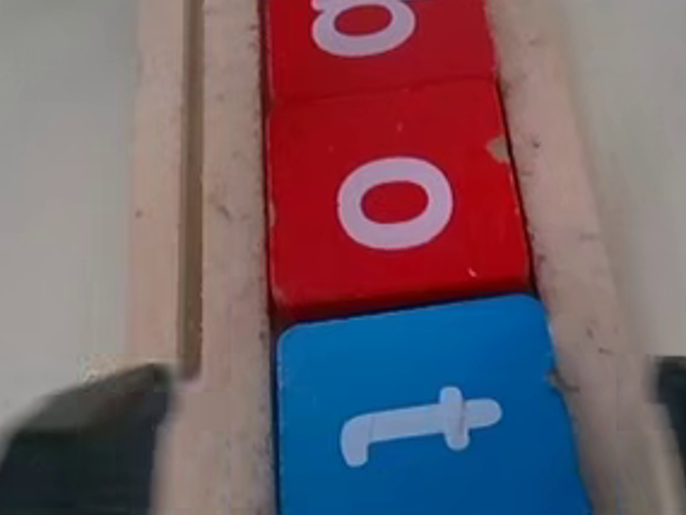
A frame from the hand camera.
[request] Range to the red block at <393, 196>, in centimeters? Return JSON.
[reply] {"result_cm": 11.5}
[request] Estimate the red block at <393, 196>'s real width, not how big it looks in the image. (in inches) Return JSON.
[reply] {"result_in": 1.2}
